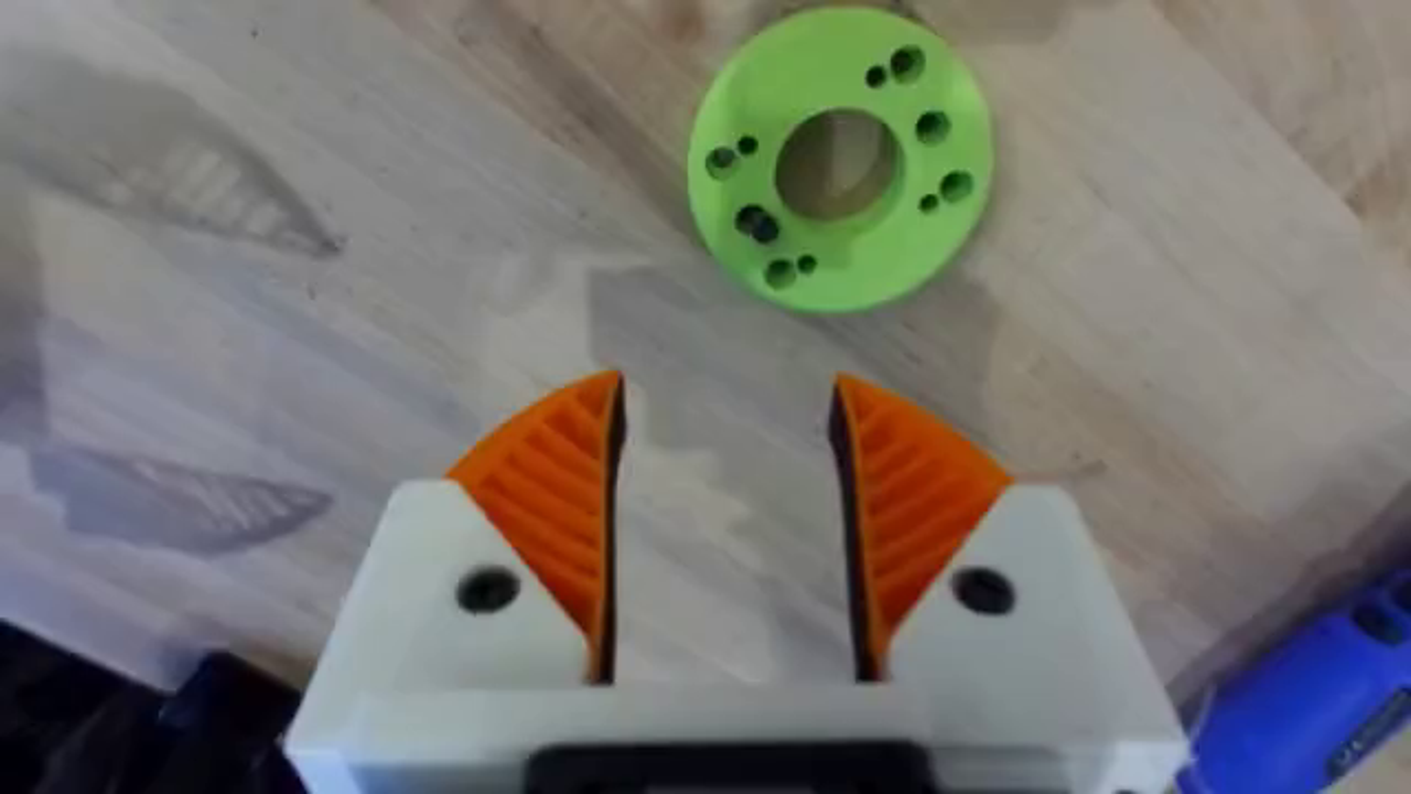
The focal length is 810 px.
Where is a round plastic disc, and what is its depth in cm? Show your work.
Location: (845, 58)
Edges: (688, 161), (993, 161)
Span in pixels = 993 − 688 = 305 px
Actual span ≈ 8.8 cm
Distance = focal length × actual span ÷ span in pixels = 810 × 8.8 ÷ 305 = 23.4 cm
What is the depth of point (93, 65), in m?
0.243
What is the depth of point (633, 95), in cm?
24.5
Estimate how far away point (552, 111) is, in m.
0.248
